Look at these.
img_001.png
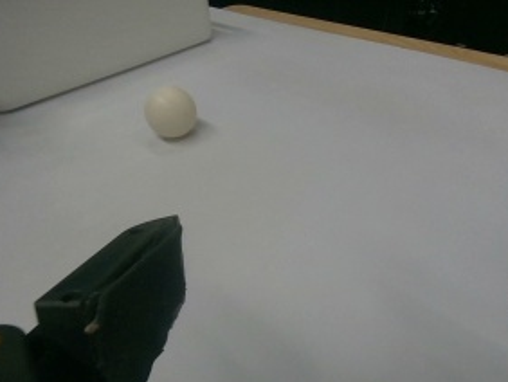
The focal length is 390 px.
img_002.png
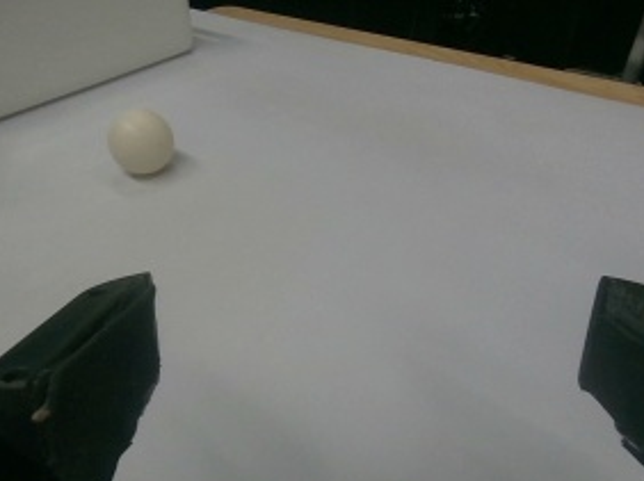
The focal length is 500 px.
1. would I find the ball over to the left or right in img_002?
Left
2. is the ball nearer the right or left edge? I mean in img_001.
Left
